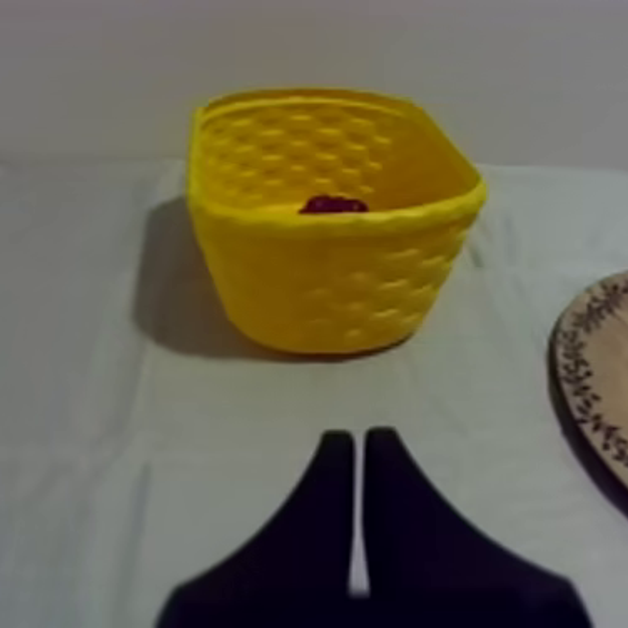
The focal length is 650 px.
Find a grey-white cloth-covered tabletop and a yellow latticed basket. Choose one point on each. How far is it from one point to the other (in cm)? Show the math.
Grey-white cloth-covered tabletop: at (32, 418), depth ≈ 37.1 cm
Yellow latticed basket: at (333, 276), depth ≈ 38.0 cm
Offset across the image ≈ 20.9 cm
Depth offset = 38.0 − 37.1 = 0.9 cm
Total distance = √(offset across the image² + depth offset²) = √(20.9² + 0.9²) = 20.9 cm
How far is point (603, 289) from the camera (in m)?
0.510
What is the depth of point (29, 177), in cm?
64.0
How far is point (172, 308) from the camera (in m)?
0.471
